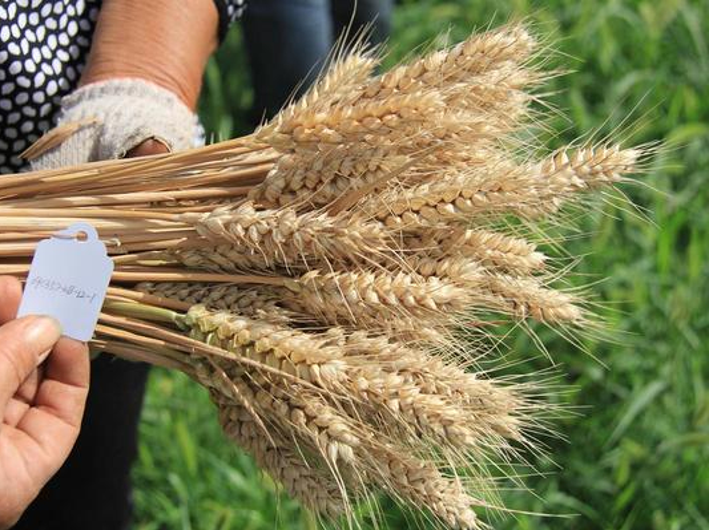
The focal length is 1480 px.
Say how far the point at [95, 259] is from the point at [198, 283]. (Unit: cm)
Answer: about 5 centimetres
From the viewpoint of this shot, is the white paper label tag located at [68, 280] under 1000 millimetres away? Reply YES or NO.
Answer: YES
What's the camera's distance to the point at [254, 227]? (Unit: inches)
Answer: about 25 inches
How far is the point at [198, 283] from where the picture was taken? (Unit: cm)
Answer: about 68 centimetres
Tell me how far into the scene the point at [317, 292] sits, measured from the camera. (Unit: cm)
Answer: about 65 centimetres
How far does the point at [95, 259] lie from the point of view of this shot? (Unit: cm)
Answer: about 66 centimetres
